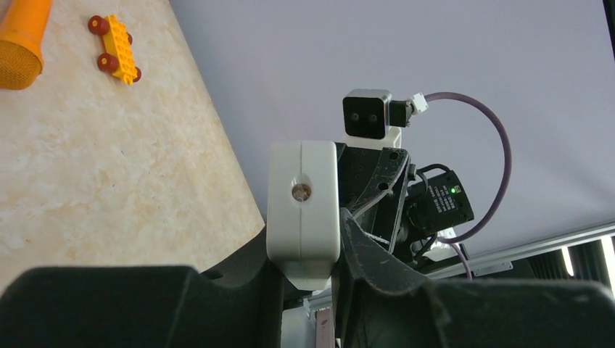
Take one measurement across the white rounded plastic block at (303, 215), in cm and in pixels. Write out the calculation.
Actual size ~ 1.9 cm
Edges: (267, 215), (338, 215)
Apparent size = 338 - 267 = 71 px
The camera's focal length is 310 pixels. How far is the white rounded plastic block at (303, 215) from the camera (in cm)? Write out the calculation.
Depth = focal length * actual size / apparent size = 310 * 1.9 / 71 = 8.3 cm
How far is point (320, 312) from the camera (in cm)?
101.2
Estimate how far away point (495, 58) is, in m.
0.752
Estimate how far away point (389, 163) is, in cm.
25.6
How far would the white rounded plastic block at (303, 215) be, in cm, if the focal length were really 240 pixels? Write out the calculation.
Depth = focal length * actual size / apparent size = 240 * 1.9 / 71 = 6.4 cm
